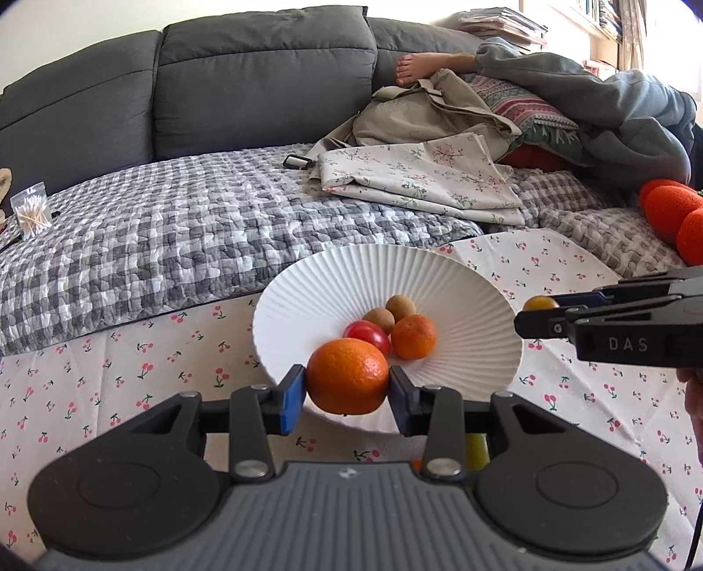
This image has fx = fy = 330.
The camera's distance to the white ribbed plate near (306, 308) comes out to 28.1 cm.
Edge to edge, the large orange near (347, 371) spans 3.5 cm.
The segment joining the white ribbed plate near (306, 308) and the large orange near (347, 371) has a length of 15.7 cm.
